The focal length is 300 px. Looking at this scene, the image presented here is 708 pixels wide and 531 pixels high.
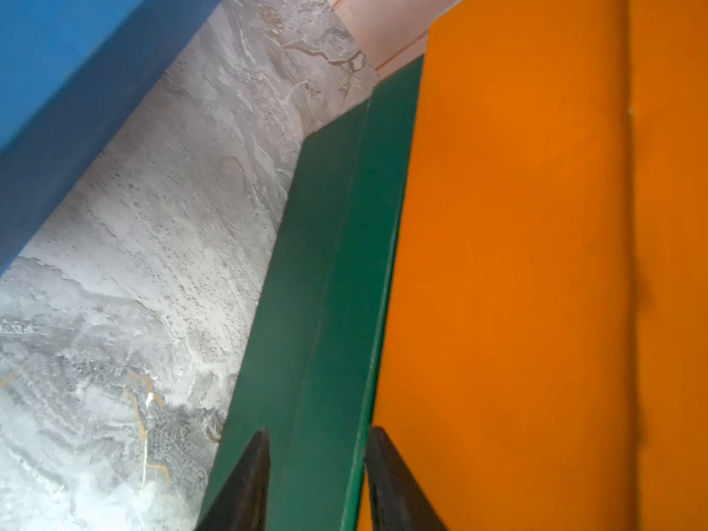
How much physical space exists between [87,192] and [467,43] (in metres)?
0.210

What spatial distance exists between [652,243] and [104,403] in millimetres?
233

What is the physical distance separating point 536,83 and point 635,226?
0.066 metres

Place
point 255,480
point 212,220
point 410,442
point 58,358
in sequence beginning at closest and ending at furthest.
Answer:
point 255,480 → point 410,442 → point 58,358 → point 212,220

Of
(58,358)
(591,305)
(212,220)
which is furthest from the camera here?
(212,220)

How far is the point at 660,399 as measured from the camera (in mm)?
77

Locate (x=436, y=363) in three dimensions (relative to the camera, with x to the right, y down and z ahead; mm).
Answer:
(30, 34, 114)

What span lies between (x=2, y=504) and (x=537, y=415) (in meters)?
0.224

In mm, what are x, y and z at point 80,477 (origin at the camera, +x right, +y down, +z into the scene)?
(-142, 103, 137)

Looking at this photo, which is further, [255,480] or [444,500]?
[444,500]

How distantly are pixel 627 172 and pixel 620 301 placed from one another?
0.117ft

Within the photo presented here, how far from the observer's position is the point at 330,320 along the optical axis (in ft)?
0.517

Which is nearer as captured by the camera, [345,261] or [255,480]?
[255,480]

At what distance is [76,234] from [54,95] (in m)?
0.118

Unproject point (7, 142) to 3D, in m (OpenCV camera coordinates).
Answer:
(-0.070, -0.023, 0.053)

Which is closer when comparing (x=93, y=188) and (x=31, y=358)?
(x=31, y=358)

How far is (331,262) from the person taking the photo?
173 millimetres

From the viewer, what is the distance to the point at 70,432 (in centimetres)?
13.6

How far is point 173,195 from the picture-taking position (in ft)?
0.585

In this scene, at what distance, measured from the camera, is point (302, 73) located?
10.27 inches

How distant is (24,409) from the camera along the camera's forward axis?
12.4cm

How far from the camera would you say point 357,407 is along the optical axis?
12.8 centimetres

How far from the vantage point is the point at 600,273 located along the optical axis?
92 millimetres
